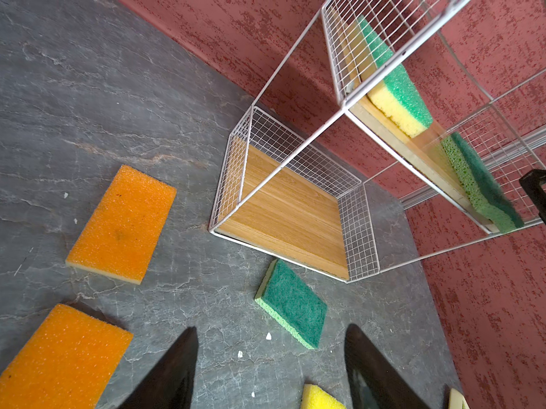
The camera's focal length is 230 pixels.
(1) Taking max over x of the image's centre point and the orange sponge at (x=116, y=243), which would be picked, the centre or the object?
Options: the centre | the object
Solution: the centre
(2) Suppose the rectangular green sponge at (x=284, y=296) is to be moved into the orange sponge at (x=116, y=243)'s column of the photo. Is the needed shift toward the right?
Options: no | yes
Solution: no
